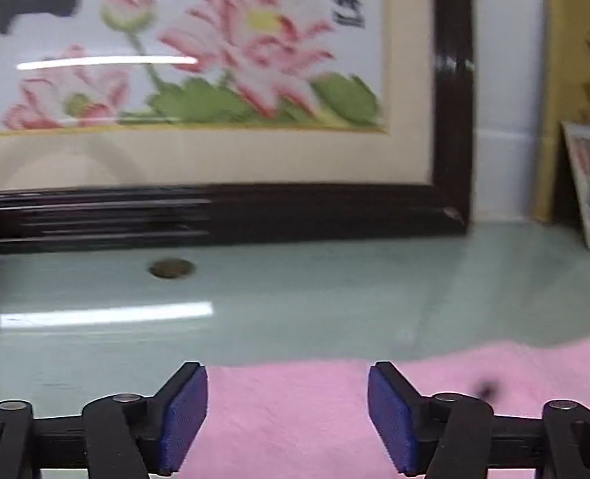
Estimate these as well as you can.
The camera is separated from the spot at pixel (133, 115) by 15.1in.
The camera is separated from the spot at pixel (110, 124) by 14.9in.
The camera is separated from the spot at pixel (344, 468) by 7.7in.
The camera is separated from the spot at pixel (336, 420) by 8.8in.
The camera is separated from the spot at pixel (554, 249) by 18.7in.
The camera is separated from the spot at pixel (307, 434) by 8.4in.
